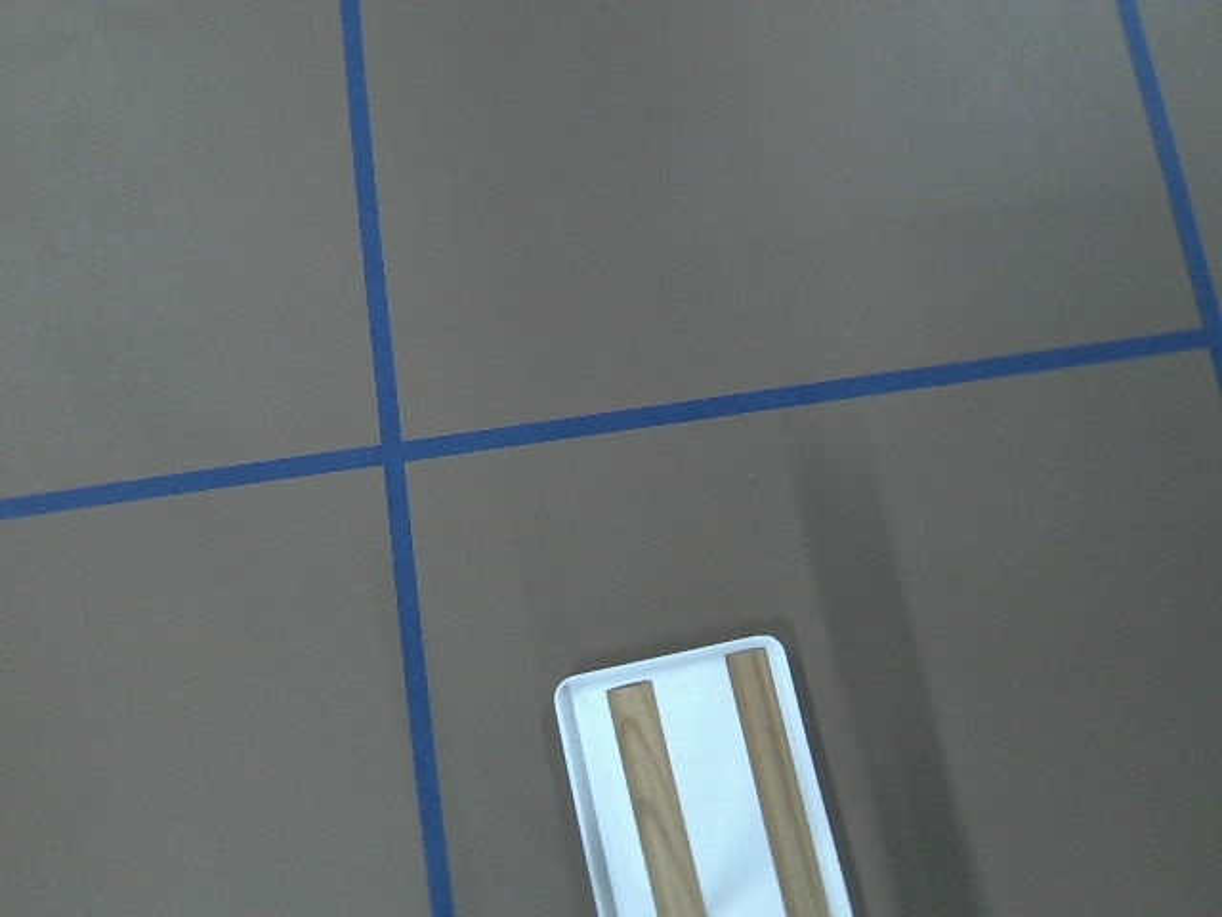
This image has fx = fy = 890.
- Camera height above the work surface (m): 0.41
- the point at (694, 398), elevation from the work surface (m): 0.00
